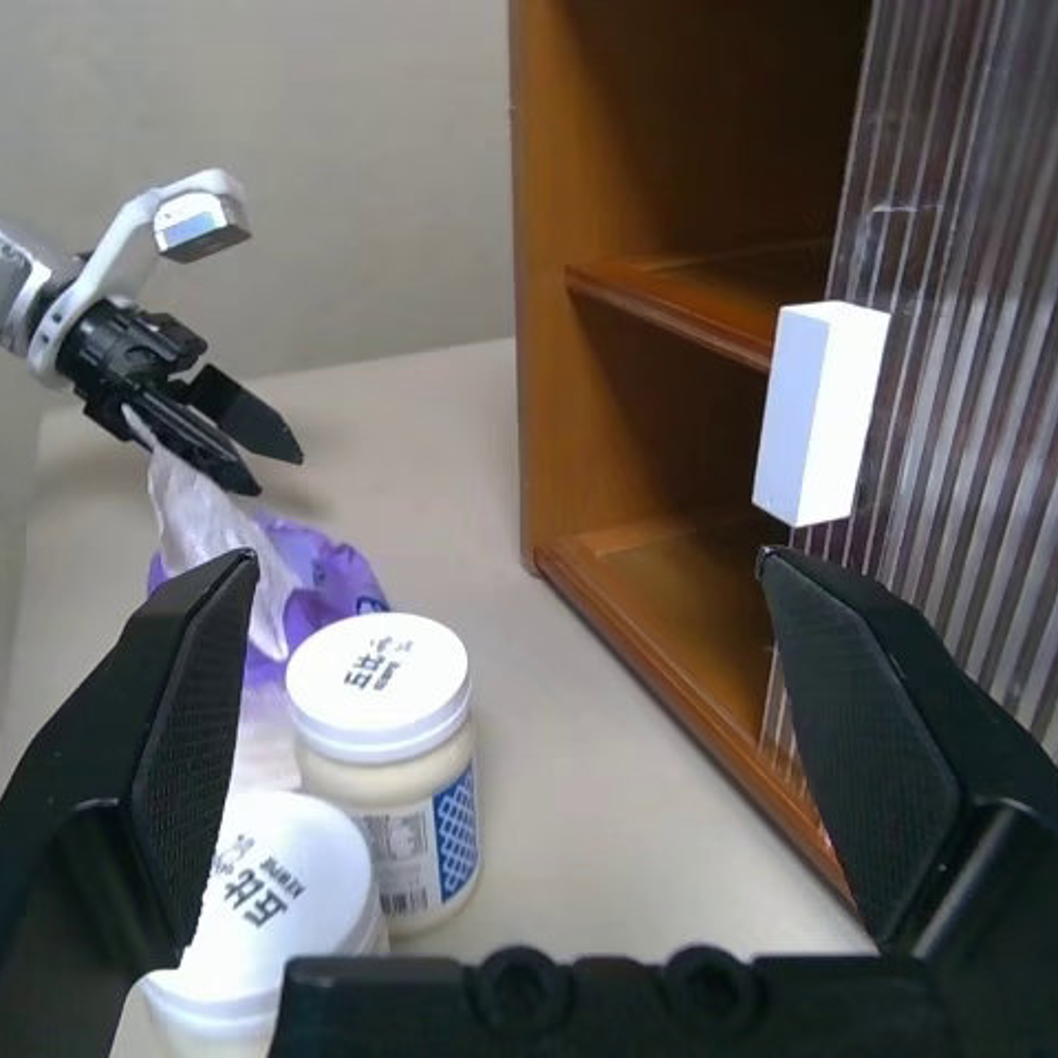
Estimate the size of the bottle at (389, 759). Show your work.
True size ≈ 10.5 cm
Edges: (369, 616), (414, 930)
Size in the image = √((414 - 369)² + (930 - 616)²) = 317 px
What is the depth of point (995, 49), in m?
0.177
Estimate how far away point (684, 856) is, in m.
0.318
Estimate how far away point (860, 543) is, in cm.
24.7
